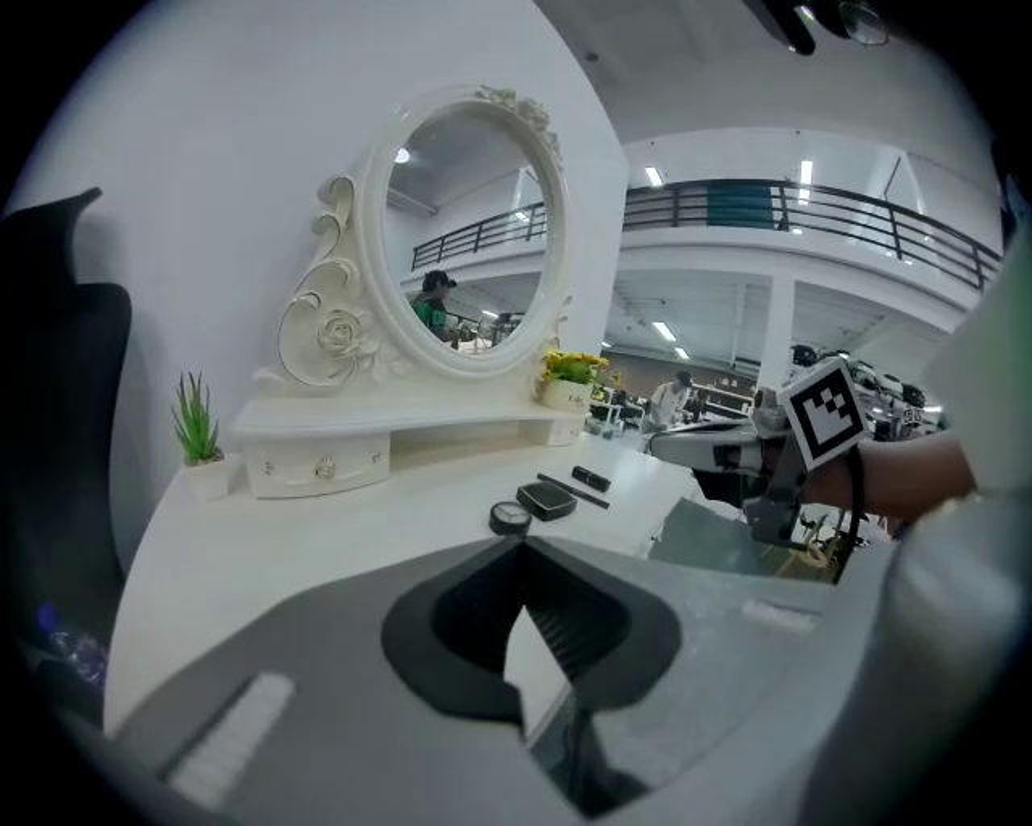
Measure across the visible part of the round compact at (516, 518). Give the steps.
Real span ~ 4.8 cm
Endpoints: (489, 517), (531, 520)
Apparent span = sqrt((531 - 489)**2 + (520 - 517)**2) = 42 px
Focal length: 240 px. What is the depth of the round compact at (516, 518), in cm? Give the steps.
Depth = focal length * real span / apparent span = 240 * 4.8 / 42 = 27.4 cm
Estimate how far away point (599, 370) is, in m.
0.622
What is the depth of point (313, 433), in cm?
20.8
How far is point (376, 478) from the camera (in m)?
0.291
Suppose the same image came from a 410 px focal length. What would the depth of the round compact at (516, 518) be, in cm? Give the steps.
Depth = focal length * real span / apparent span = 410 * 4.8 / 42 = 46.9 cm
